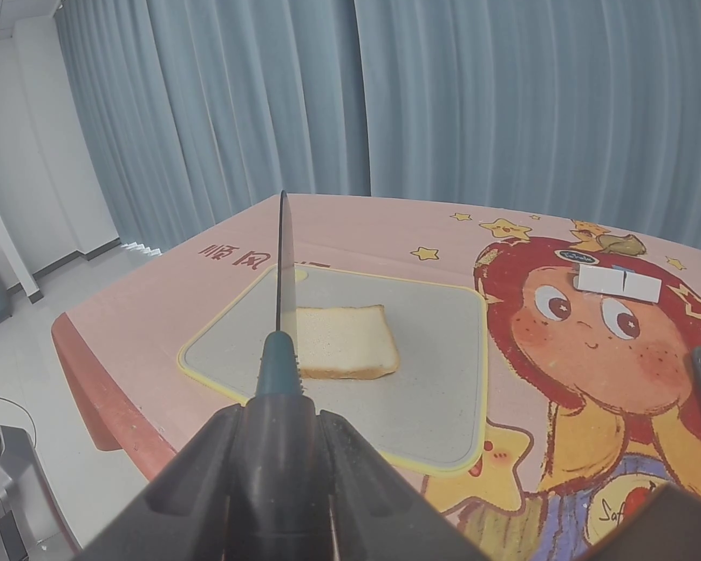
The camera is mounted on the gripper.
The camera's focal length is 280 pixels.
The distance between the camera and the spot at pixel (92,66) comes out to 1.312 m.
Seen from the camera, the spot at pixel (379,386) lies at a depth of 0.205 m.
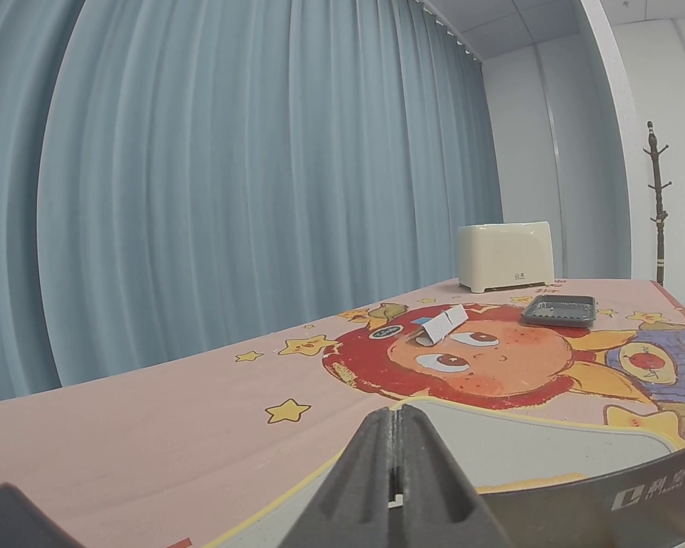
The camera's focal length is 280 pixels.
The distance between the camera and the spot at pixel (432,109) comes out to 1.731 m.
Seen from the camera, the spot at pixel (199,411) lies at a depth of 0.227 m.
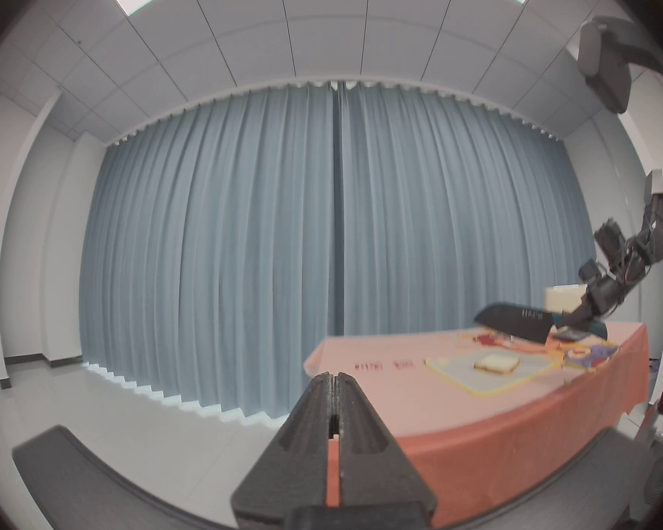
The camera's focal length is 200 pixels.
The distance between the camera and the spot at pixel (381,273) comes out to 1.260 m.
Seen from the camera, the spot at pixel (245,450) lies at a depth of 0.827 m.
